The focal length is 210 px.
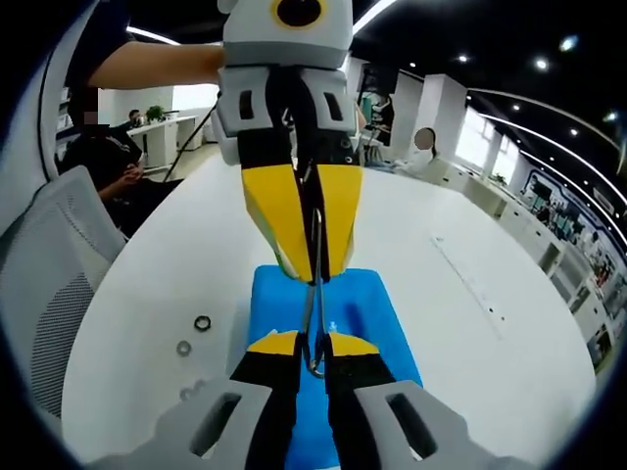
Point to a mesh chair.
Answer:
(39,295)

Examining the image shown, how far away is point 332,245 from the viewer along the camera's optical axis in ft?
0.271

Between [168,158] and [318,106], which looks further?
[168,158]

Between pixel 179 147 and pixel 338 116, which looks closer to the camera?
pixel 338 116

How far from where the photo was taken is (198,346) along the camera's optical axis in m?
0.154

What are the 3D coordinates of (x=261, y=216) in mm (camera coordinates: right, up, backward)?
(-21, 9, -79)

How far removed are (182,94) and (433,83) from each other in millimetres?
5138

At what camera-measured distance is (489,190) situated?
2054 millimetres

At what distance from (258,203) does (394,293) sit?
0.784 ft

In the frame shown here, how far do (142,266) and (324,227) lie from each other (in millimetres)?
272

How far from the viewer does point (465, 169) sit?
263.7 centimetres

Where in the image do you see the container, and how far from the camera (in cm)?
(367,313), 20.1 cm

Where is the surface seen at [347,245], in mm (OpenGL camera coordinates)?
(13, -2, -85)

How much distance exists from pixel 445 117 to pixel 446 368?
4.415 meters

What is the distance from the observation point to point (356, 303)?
0.220 m

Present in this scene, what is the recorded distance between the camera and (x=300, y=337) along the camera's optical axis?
0.100 metres

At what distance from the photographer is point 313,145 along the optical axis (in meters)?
0.089

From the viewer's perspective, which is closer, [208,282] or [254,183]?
[254,183]

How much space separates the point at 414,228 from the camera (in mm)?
428
